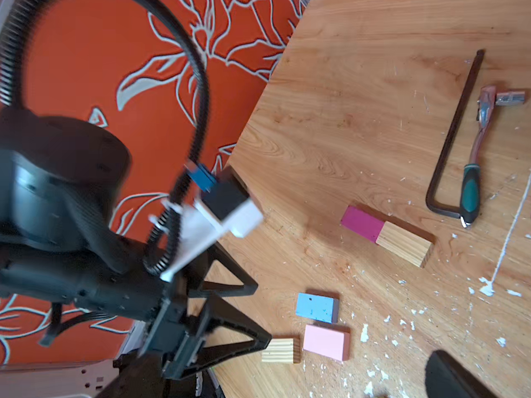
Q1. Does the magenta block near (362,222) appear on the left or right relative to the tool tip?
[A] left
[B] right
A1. B

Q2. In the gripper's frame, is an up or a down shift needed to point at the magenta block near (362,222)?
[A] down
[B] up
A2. A

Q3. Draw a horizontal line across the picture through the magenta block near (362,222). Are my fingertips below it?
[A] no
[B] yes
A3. B

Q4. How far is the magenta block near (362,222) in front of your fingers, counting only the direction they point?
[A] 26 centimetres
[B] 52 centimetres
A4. A

